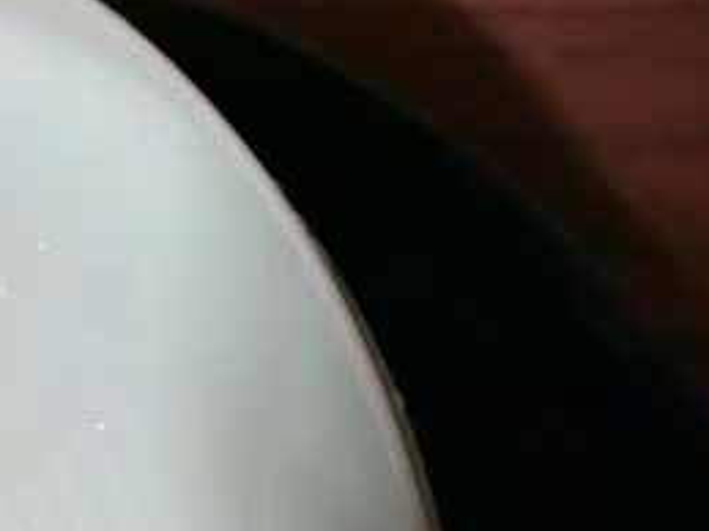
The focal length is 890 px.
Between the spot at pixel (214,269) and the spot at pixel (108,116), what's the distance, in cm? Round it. 3cm
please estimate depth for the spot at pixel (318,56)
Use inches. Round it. 6in
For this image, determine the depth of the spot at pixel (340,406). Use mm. 113mm
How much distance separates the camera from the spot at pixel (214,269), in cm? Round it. 12cm
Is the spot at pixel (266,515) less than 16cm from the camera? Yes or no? Yes
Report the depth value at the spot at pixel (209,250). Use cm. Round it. 12cm
